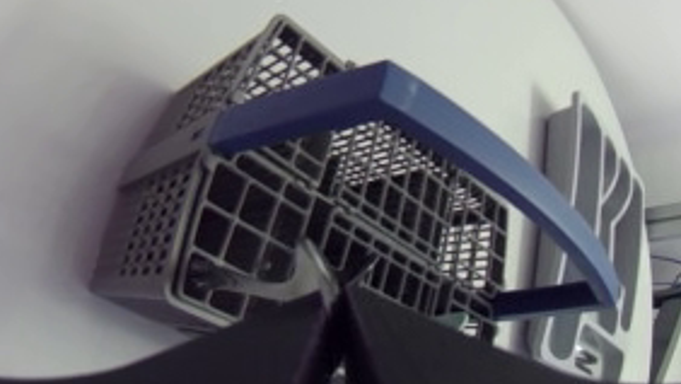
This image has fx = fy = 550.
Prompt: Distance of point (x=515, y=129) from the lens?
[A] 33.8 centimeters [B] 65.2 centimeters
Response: [B]

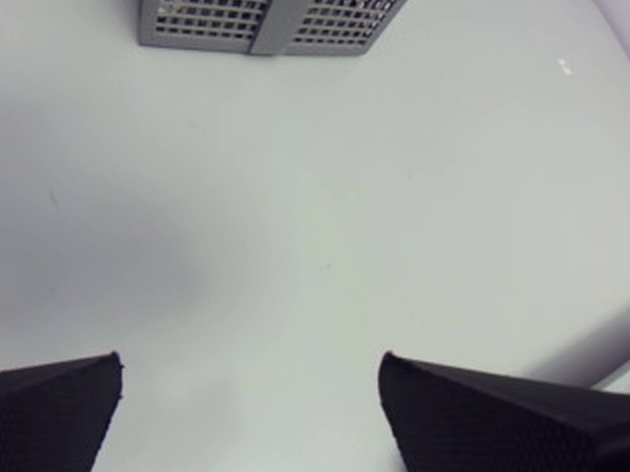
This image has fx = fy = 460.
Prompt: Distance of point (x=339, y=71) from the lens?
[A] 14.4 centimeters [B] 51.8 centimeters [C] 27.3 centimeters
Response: [C]

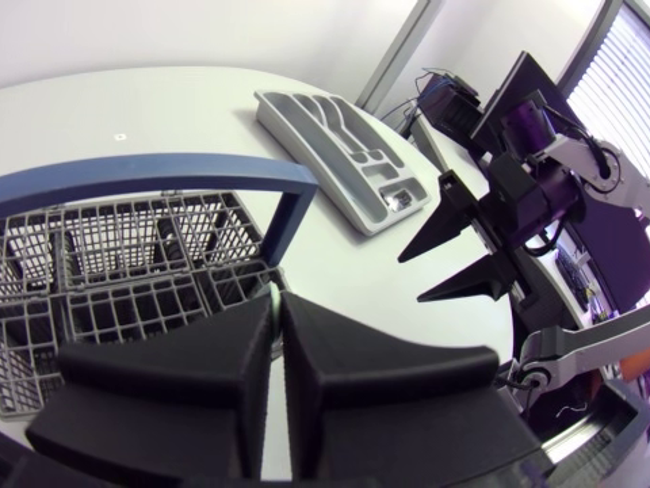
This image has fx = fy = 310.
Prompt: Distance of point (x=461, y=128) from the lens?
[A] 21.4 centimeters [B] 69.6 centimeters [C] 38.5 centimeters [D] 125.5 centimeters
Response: [D]

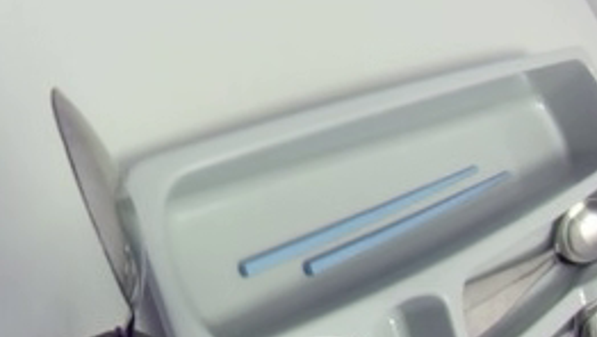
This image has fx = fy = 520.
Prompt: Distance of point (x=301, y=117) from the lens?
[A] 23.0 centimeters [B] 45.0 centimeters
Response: [A]

